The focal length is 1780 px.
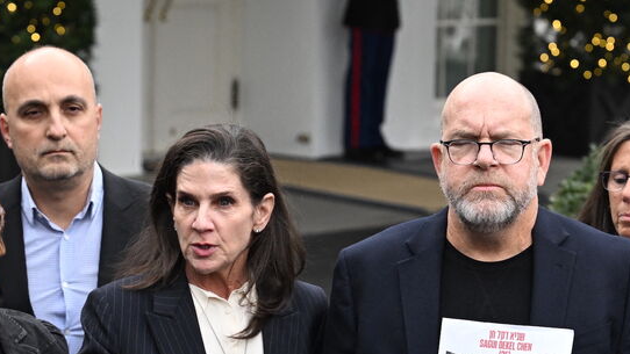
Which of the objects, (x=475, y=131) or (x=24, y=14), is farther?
(x=24, y=14)

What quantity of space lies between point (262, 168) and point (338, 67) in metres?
11.8

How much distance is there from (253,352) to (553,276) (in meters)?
0.71

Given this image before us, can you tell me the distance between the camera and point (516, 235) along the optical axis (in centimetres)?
401

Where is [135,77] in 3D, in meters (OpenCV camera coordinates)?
(-1.44, -0.80, 14.38)

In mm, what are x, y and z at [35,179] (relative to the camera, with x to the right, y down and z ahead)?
(-800, 7, 5143)

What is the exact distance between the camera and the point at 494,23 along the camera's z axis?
700 inches

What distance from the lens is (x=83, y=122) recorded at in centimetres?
514

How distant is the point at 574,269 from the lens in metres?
3.98

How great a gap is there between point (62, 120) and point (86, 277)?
0.45 metres

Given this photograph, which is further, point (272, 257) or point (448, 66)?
point (448, 66)

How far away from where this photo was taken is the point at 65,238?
202 inches

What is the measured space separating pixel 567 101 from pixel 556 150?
56 centimetres

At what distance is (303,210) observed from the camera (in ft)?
43.4

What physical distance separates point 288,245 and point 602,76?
12393 mm

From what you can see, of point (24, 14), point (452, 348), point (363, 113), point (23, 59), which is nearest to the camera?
point (452, 348)

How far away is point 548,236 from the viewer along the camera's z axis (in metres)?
4.02

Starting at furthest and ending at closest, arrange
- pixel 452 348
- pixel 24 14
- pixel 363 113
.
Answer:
pixel 363 113, pixel 24 14, pixel 452 348

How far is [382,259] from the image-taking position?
13.3 ft

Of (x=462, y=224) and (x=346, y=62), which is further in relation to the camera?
(x=346, y=62)

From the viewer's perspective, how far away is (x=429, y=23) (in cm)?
1675

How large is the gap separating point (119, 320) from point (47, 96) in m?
1.18

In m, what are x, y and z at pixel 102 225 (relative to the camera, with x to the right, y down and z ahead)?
(-0.61, 0.14, 5.16)
